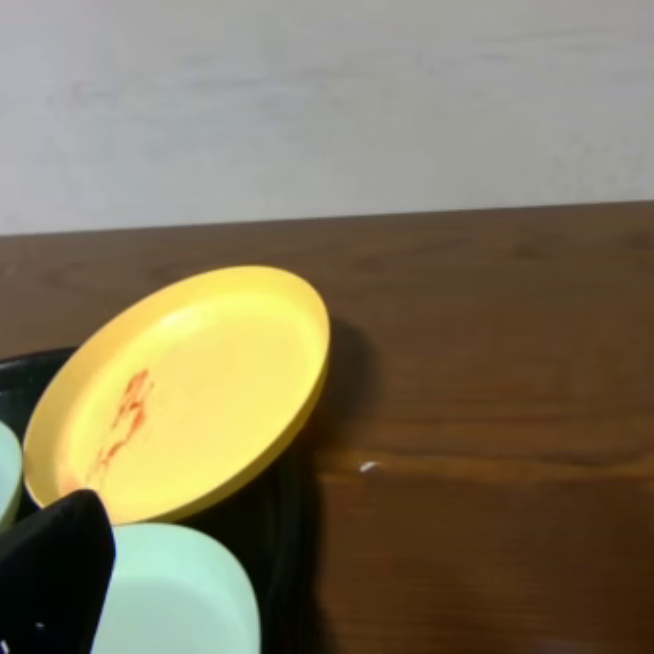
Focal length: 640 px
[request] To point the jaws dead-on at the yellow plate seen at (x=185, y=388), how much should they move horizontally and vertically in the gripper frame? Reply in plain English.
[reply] To line the gripper up with the yellow plate seen at (x=185, y=388) in its own frame, it should move 13.3 centimetres to the left and 13.4 centimetres down.
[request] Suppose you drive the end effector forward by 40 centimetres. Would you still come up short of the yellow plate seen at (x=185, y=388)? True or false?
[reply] False.
